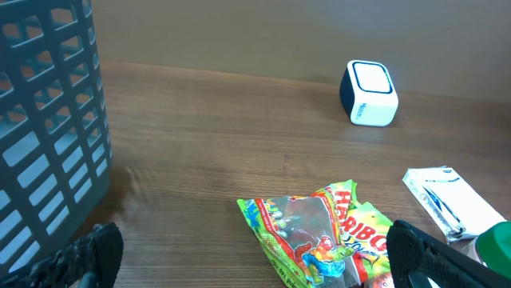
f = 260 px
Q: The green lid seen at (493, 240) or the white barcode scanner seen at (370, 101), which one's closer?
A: the green lid
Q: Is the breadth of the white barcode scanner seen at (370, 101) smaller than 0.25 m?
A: yes
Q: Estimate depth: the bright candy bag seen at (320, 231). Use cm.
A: 27.0 cm
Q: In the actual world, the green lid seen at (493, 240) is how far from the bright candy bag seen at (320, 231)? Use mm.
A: 164 mm
